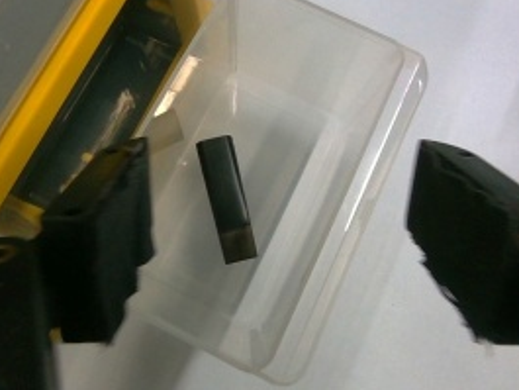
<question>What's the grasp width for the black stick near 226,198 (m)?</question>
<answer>0.016 metres</answer>
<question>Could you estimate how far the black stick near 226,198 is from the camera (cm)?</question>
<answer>The depth is 20.2 centimetres.</answer>
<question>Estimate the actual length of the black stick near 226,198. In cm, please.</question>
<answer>Somewhere around 5.9 centimetres.</answer>
